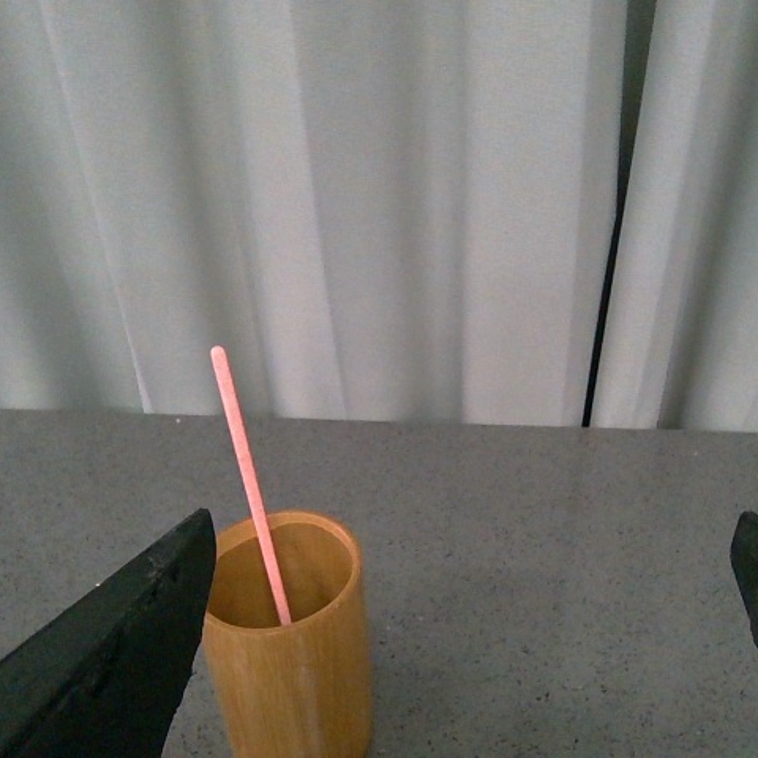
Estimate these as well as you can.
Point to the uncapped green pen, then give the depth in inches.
I can't see the uncapped green pen here.
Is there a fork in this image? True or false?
false
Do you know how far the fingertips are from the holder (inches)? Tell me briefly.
7.8 inches away.
